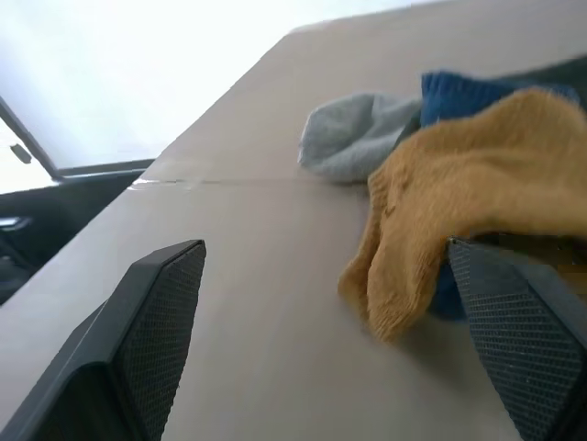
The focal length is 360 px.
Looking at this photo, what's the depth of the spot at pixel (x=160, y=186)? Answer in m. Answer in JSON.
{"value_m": 0.333}
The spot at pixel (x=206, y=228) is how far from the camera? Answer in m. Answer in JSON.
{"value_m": 0.258}
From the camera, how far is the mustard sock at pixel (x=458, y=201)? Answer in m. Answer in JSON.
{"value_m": 0.113}
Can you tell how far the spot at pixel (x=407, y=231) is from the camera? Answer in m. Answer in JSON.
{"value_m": 0.129}
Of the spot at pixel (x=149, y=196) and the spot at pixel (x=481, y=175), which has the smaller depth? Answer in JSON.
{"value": "spot at pixel (x=481, y=175)"}
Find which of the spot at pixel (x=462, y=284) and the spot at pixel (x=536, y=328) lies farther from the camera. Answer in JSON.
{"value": "spot at pixel (x=462, y=284)"}
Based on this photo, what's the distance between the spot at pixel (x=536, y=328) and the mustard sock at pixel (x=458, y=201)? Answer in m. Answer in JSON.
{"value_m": 0.054}
